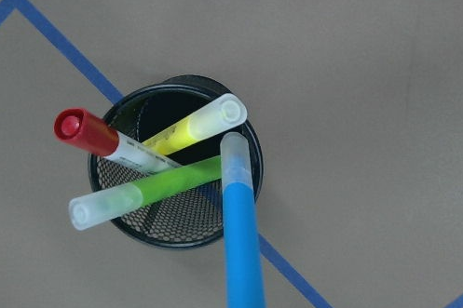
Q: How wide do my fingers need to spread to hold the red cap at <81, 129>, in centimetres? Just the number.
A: 1.5
